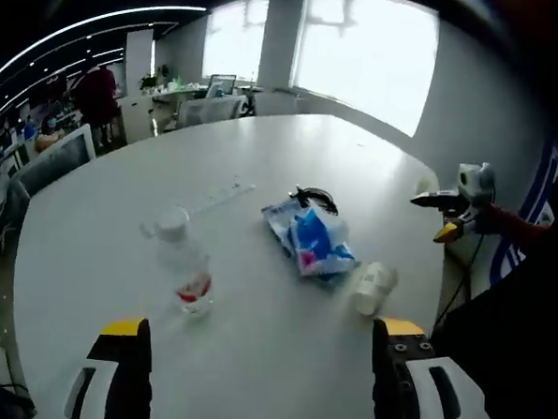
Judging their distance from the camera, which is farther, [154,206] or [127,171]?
[127,171]

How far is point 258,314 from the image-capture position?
0.895 feet

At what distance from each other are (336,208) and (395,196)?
0.275 meters

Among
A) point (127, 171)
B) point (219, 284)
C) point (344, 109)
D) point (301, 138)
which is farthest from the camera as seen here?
point (344, 109)

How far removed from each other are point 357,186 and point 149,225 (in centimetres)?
57.8

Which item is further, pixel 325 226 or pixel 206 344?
pixel 325 226

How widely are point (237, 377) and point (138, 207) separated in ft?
1.400

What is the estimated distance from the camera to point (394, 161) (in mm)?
847

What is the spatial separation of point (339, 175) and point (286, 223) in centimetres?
30.4

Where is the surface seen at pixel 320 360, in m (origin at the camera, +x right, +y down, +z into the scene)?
(0.064, 0.218, 0.226)

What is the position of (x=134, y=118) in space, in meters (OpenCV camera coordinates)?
(-2.161, -1.452, 2.204)

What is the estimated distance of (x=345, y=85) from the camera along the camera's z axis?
7.283ft

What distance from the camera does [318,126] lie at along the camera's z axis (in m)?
1.009

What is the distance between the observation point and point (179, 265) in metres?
0.173

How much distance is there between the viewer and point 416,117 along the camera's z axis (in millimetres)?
1748

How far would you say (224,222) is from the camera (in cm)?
40.2

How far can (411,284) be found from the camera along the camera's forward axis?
0.340 m
